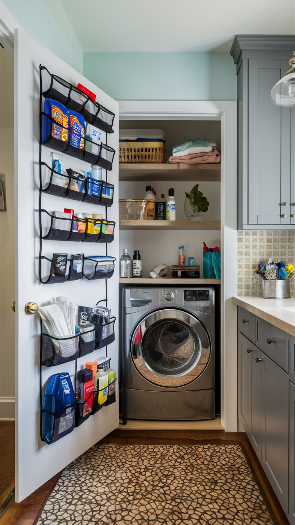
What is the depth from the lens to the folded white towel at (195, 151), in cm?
213.5
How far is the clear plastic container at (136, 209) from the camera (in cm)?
227.5
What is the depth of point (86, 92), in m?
1.66
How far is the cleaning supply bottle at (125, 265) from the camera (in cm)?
227.5
